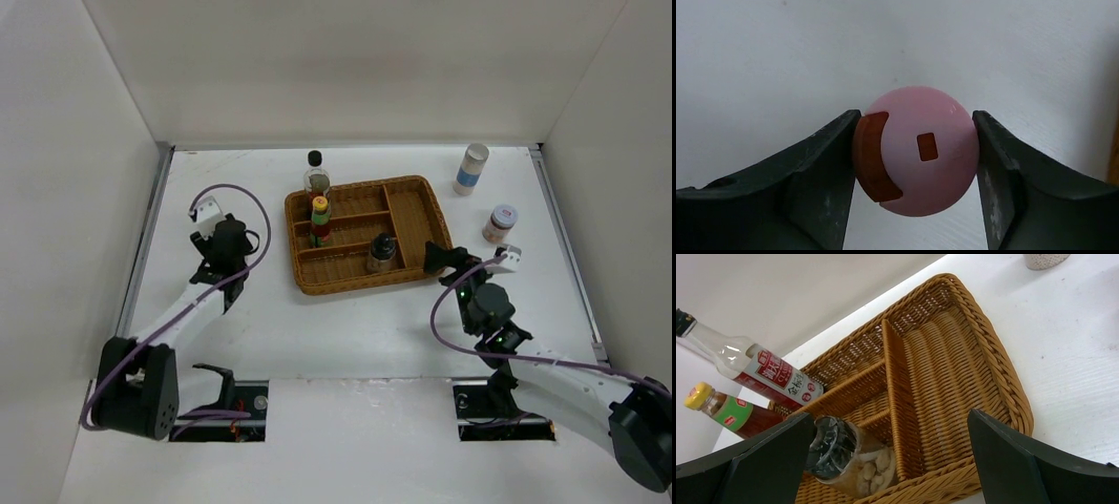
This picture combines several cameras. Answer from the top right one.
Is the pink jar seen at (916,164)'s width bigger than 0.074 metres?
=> no
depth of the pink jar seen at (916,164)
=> 0.123 metres
